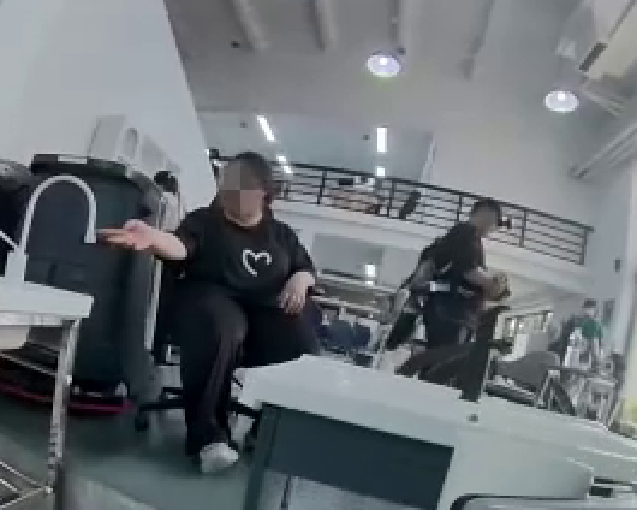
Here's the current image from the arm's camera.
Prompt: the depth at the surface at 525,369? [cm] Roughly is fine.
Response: Estimated at 214 cm.

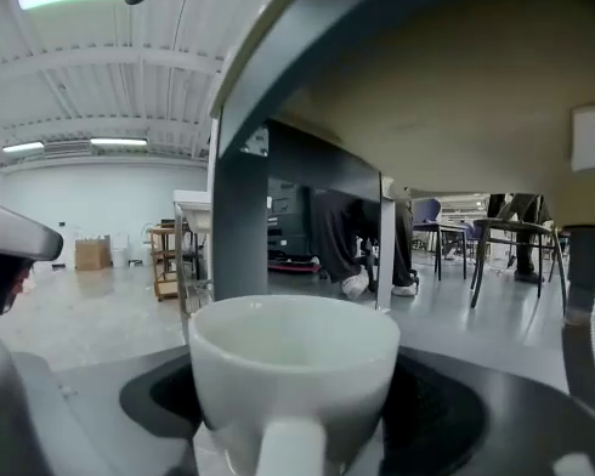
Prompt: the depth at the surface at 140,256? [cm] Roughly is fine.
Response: Estimated at 363 cm.

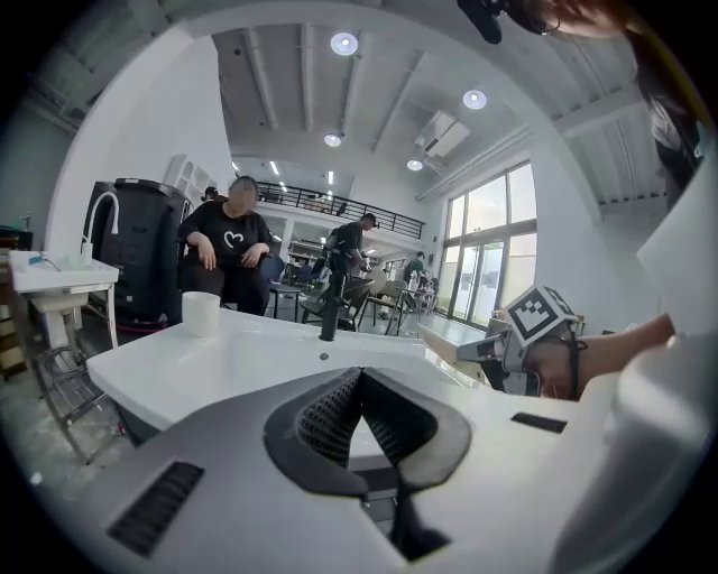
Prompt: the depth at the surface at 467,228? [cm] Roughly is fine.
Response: Estimated at 467 cm.

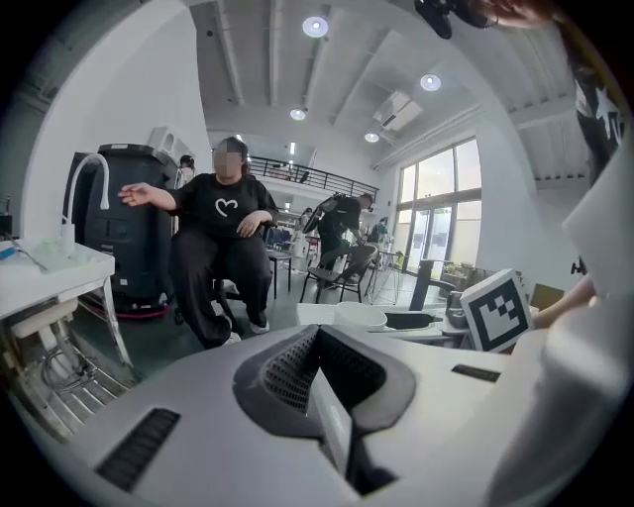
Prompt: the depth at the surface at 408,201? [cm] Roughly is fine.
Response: Estimated at 498 cm.

